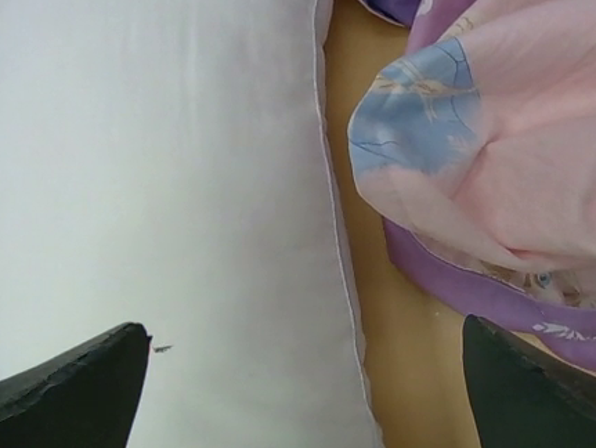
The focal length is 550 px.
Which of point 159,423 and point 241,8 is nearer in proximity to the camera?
point 159,423

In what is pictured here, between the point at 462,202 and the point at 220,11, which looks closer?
the point at 462,202

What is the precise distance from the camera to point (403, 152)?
0.757ft

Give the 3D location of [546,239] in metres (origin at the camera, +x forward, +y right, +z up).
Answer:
(0.224, 0.104, -0.007)

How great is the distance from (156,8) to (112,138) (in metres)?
0.078

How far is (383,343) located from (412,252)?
80mm

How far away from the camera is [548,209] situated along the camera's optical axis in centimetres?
22.3

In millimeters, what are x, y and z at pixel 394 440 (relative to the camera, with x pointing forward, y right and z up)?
(368, 67, -151)

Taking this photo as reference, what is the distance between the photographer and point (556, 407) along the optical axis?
0.086 meters

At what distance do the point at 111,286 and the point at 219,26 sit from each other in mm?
152

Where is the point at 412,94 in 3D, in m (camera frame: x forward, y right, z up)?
(0.236, 0.049, 0.055)

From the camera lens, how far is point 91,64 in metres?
0.298

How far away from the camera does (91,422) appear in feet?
0.369

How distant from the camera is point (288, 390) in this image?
26.8 centimetres

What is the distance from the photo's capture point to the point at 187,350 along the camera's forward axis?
25.5cm

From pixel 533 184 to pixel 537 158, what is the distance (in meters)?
0.011

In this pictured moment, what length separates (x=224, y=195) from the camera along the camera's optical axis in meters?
0.279

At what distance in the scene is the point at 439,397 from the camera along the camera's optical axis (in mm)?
360

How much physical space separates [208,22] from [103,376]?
235 mm
